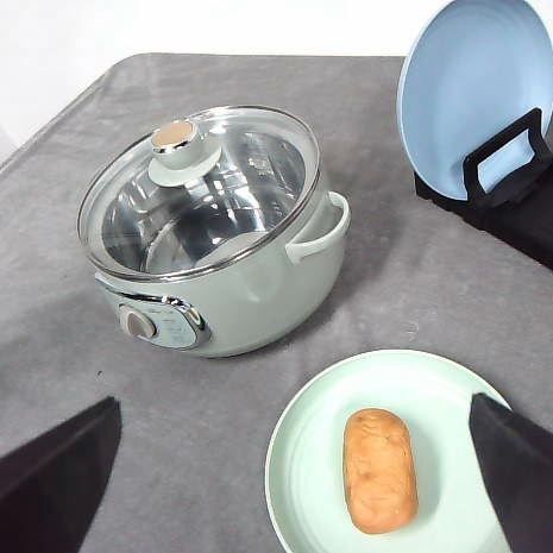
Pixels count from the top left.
A person faces the camera. To push the sage-green steamer toward the orange-brown potato, which way should they slide it, their left or right?
Answer:
left
To lose sight of the orange-brown potato as quickly as possible by panning, which way should the camera go, left or right?
Answer:
left
If the photo were mistakenly rotated 180 degrees and then flipped top-to-bottom, which side of centre would the blue plate at <476, 95> be on, left or right?
Answer:
left
Held up at the same distance, which would hide a larger area of the wall behind it, the orange-brown potato or the sage-green steamer?
Answer:
the sage-green steamer
Would the sage-green steamer slide through a gap that the orange-brown potato only barely fits through?
Answer:
no
In a per-half count of items, which half's total, left or right, does the blue plate at <476, 95> not add to?
Answer:
left
